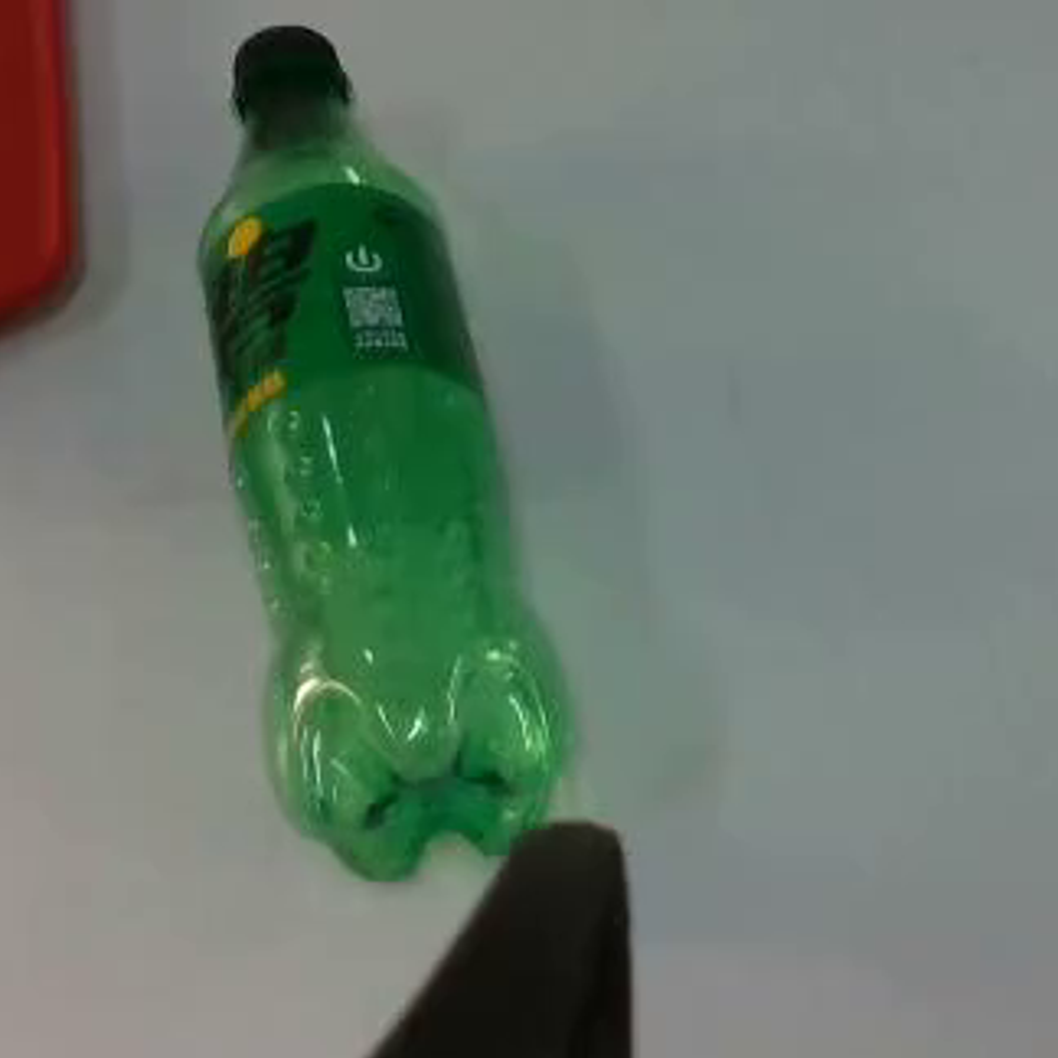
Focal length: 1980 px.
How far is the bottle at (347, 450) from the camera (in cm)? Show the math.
Real size ≈ 5.7 cm
Opposite edges: (231, 467), (490, 430)
Size in the image = √((490 − 231)² + (467 − 430)²) = 262 px
Depth = focal length × real size ÷ size in the image = 1980 × 5.7 ÷ 262 = 43.1 cm
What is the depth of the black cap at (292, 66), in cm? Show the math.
Real size ≈ 2.8 cm
Opposite edges: (234, 77), (336, 58)
Size in the image = √((336 − 234)² + (77 − 58)²) = 104 px
Depth = focal length × real size ÷ size in the image = 1980 × 2.8 ÷ 104 = 53.3 cm
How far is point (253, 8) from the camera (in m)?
0.612
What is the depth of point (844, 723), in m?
0.449
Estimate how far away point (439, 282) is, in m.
0.474
